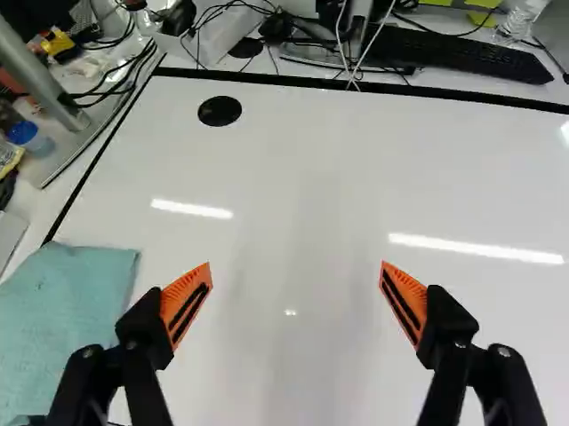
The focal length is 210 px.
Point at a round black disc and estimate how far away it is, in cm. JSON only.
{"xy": [218, 111], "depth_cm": 42.4}
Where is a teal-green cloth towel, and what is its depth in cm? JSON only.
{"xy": [64, 299], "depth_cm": 25.1}
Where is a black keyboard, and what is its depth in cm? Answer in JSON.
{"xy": [397, 46], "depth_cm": 46.9}
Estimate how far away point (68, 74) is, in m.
0.534
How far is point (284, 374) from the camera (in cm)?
24.3
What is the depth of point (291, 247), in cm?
30.7
